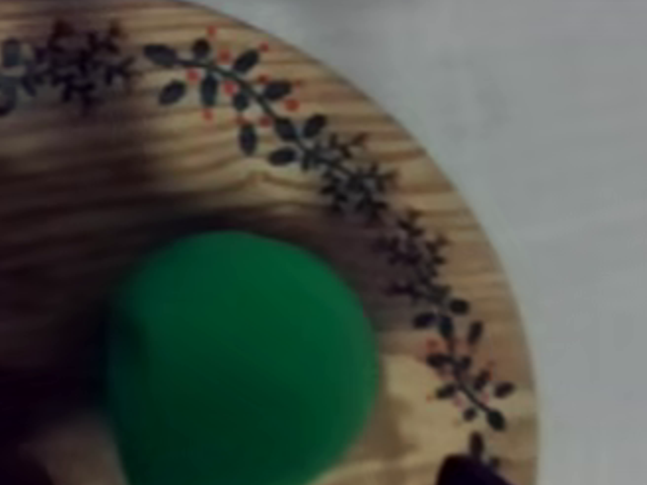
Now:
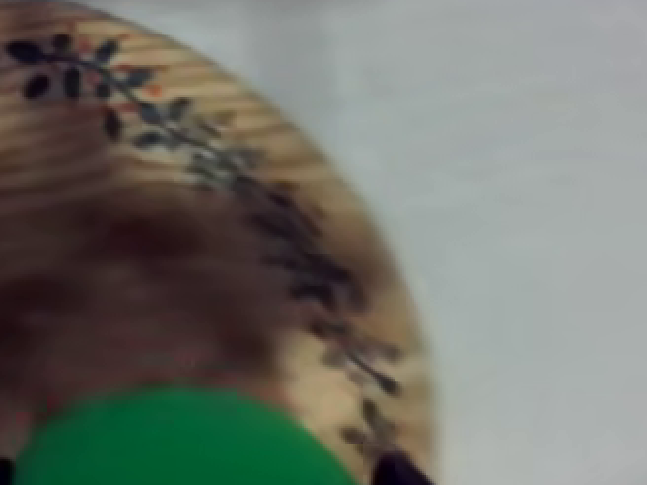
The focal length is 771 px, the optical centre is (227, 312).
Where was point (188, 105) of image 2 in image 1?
[323, 123]
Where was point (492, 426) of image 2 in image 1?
[583, 463]
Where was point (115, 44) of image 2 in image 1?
[255, 55]
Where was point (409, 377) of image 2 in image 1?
[516, 413]
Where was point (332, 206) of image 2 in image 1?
[457, 235]
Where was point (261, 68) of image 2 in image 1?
[394, 91]
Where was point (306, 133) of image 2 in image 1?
[434, 158]
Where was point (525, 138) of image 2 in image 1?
[633, 177]
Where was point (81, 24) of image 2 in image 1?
[220, 31]
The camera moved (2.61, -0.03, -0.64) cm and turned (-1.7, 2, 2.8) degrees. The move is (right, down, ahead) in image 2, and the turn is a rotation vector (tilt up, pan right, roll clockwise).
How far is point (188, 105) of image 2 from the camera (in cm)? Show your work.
Same point in image 1: (323, 123)
Lens distortion: too large to triangulate
Estimated depth ≈ 19.9 cm
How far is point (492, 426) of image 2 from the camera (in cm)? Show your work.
Same point in image 1: (583, 463)
Lens distortion: too large to triangulate
Estimated depth ≈ 26.6 cm
